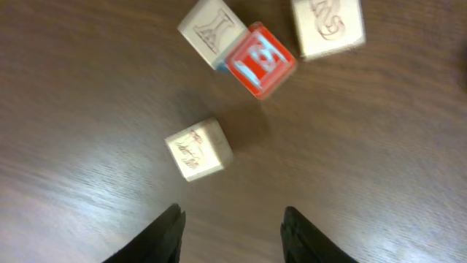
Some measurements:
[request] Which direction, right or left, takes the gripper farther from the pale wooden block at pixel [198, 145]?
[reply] right
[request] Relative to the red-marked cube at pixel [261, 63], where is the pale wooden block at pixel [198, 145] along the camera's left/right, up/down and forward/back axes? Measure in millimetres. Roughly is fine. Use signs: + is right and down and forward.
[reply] (-38, 47, 20)
